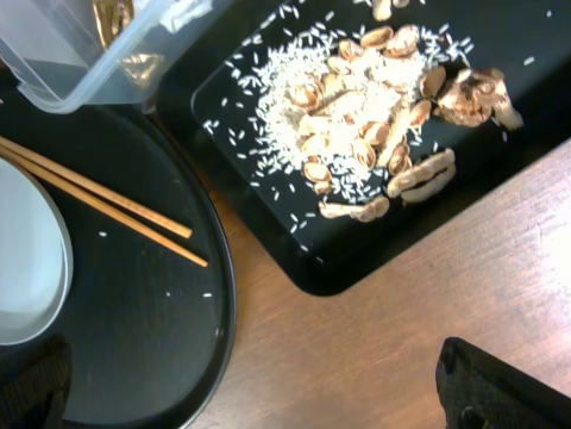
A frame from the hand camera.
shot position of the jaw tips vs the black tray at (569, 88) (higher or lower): lower
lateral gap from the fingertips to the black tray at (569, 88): 19.5 cm right
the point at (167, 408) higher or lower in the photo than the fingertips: lower
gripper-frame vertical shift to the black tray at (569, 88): 4.3 cm up
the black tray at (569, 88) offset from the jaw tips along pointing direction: 17.8 cm
